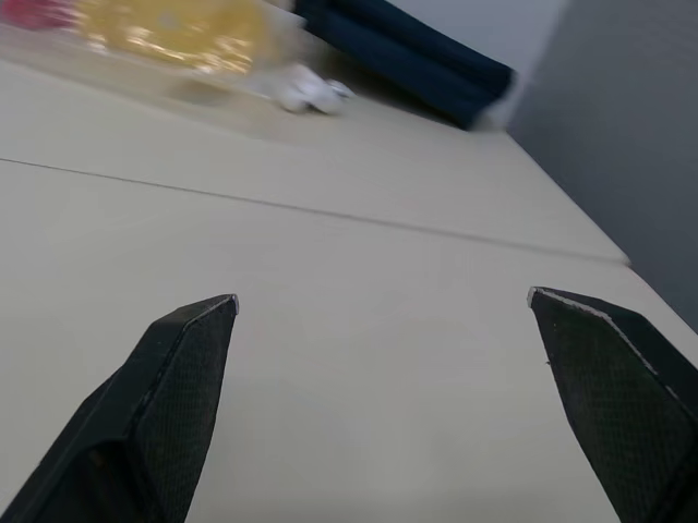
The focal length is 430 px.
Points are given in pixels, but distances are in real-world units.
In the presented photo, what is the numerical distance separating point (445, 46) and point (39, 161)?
352 millimetres

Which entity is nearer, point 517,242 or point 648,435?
point 648,435

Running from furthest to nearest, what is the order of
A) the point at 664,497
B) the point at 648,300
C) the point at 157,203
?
the point at 648,300 > the point at 157,203 > the point at 664,497

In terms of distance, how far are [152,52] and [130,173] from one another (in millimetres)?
143

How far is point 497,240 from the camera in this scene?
27.6 cm

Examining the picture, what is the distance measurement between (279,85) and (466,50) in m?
0.194

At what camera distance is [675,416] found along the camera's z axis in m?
0.060

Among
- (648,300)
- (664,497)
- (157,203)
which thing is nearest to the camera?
(664,497)

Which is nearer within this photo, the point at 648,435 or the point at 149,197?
the point at 648,435

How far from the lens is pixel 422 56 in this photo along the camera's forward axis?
0.416 metres

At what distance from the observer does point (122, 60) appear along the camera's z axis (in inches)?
11.52

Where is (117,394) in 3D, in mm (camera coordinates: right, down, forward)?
(-34, 19, 62)

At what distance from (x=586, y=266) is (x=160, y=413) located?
0.961 ft

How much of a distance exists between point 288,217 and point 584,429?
0.174 meters

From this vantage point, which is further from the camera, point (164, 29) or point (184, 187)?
point (164, 29)

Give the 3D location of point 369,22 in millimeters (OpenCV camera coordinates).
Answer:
(17, -228, 398)

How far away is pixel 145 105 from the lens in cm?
27.8

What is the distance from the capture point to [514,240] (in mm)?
284

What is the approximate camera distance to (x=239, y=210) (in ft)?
0.716

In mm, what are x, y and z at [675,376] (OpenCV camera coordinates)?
(48, 17, 62)

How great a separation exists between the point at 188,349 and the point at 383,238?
174 millimetres

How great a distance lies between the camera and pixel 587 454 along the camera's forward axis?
7.9 cm

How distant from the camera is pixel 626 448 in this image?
0.069 metres
